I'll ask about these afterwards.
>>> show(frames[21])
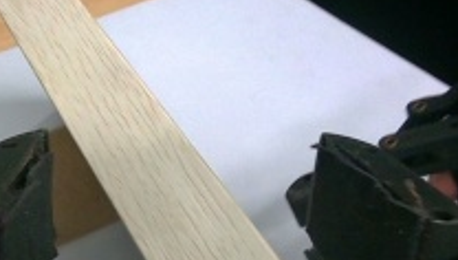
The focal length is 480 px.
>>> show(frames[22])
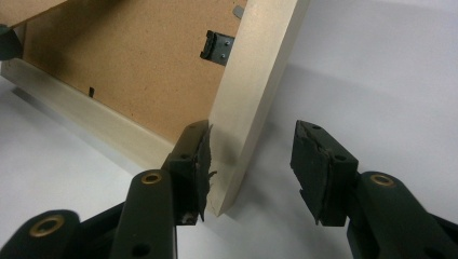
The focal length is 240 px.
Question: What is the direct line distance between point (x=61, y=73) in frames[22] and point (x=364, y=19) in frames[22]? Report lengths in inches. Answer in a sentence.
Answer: They're about 10.3 inches apart.

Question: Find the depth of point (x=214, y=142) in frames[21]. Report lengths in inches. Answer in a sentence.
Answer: Its depth is about 14.4 inches.

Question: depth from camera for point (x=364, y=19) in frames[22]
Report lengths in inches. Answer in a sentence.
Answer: Its depth is about 7.6 inches.

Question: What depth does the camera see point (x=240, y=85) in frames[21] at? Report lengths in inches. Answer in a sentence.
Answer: It's about 16.6 inches away.

